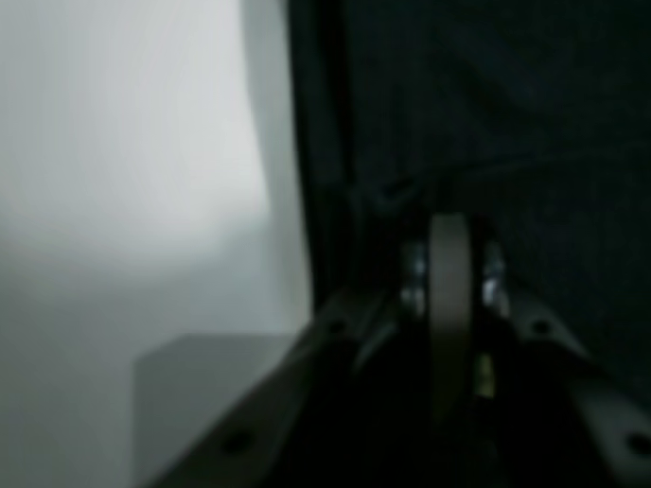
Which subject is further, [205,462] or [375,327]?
[375,327]

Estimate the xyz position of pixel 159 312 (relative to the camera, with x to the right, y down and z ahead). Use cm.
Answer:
(-3.6, 1.6, 12.8)

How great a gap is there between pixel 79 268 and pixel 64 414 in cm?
3.6

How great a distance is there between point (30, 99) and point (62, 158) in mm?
15

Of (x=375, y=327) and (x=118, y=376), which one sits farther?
(x=118, y=376)

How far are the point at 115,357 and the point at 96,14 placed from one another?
0.253 ft

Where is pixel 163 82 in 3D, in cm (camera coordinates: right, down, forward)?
(-3.4, -3.5, 12.4)

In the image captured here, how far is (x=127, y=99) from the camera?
127mm

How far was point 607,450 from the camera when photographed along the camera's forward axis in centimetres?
5.4

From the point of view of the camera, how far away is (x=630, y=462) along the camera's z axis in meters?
0.052

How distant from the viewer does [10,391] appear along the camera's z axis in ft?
0.462

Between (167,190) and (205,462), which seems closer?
(205,462)

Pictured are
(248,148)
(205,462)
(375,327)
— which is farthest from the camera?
(248,148)

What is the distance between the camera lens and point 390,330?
0.089 m

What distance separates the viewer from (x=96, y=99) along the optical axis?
0.129 m

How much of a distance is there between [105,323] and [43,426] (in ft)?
0.100

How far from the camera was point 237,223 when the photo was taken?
0.122 meters

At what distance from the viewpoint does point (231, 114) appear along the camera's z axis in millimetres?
121

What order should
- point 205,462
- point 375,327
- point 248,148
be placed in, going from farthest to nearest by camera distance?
point 248,148 > point 375,327 > point 205,462

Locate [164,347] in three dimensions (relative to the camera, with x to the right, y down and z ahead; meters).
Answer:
(-0.035, 0.024, 0.128)

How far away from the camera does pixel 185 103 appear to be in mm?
123
